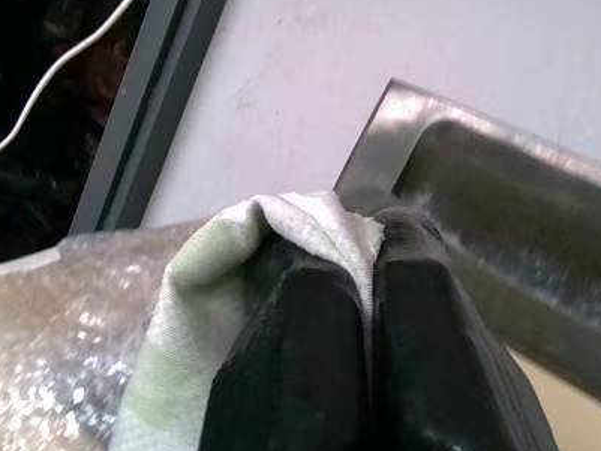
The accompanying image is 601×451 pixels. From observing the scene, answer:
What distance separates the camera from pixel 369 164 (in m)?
0.573

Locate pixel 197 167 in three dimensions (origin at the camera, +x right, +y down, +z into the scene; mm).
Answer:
(-151, -87, 896)

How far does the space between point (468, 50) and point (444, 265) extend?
2.126ft

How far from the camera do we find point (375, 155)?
570mm

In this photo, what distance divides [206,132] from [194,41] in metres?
0.129

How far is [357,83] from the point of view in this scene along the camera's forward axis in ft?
2.462

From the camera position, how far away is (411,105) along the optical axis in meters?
0.561

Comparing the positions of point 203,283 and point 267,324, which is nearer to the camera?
point 267,324

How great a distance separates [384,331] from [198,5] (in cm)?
83.3

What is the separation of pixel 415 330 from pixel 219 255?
34 millimetres

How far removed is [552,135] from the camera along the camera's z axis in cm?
64.2

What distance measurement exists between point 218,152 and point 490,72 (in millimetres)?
395

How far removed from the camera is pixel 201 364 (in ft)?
0.299

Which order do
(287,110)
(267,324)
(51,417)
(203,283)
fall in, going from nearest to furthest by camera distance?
(267,324)
(203,283)
(51,417)
(287,110)

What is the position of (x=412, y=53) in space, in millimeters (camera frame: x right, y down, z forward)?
(131, -202, 706)

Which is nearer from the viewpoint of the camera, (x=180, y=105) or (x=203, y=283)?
(x=203, y=283)

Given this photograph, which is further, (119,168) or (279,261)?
(119,168)

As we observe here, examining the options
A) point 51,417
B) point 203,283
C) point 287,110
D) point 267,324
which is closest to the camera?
point 267,324

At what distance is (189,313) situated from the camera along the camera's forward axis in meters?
0.092

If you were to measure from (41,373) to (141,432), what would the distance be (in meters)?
0.212

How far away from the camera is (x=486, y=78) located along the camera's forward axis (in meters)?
0.663

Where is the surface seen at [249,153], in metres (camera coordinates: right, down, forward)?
(-0.071, -0.101, 0.847)

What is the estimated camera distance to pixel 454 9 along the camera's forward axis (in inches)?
26.45
